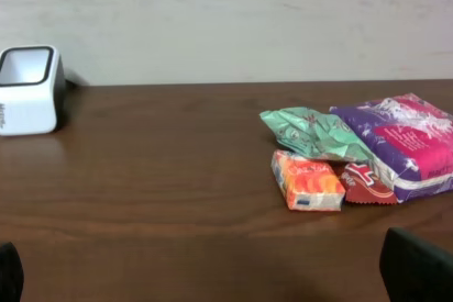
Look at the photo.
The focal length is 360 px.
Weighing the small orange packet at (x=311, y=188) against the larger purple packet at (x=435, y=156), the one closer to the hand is the small orange packet.
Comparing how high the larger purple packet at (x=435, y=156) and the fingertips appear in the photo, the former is higher.
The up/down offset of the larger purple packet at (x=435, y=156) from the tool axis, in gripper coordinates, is 0.083 meters down.
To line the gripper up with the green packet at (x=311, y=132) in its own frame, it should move 0.124 meters right and 0.080 meters down.
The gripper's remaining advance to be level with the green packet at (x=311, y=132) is 0.274 meters.
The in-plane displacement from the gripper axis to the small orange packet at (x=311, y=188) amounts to 0.111 meters right and 0.111 meters down.
